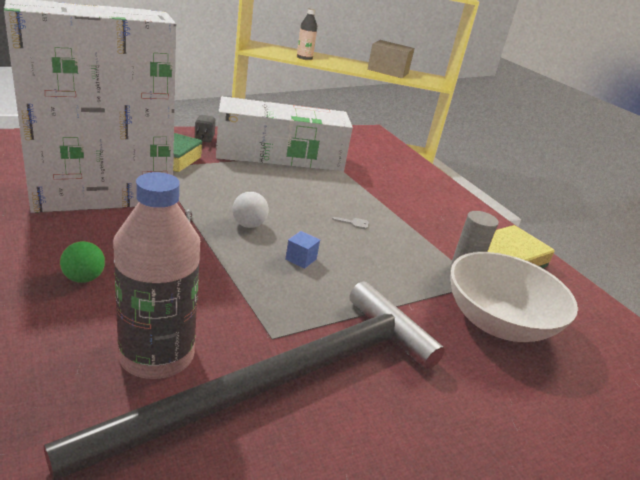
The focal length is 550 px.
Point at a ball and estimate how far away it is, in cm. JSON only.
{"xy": [250, 209], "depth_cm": 65.0}
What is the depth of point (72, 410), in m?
0.41
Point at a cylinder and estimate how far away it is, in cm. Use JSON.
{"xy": [476, 234], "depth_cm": 62.9}
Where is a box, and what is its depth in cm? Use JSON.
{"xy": [91, 100], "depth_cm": 59.3}
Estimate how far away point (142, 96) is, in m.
0.61
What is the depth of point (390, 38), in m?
4.18
